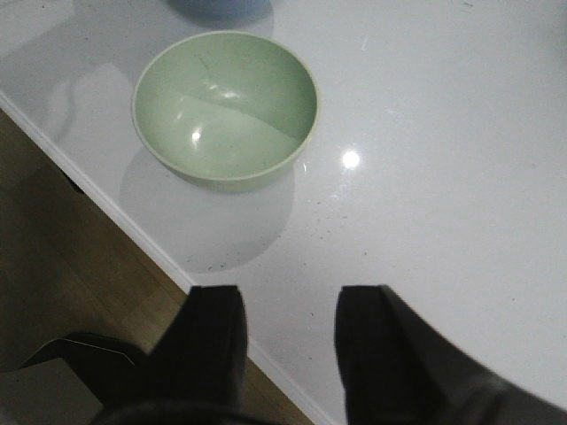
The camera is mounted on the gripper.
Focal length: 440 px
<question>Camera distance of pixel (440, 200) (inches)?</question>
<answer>14.0</answer>
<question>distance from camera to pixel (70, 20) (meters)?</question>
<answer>0.418</answer>
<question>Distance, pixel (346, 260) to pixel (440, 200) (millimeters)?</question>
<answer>96</answer>
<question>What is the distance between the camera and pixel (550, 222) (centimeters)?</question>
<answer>35.1</answer>
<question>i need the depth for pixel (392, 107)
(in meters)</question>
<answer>0.395</answer>
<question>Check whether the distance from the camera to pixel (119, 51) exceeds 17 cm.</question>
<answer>Yes.</answer>
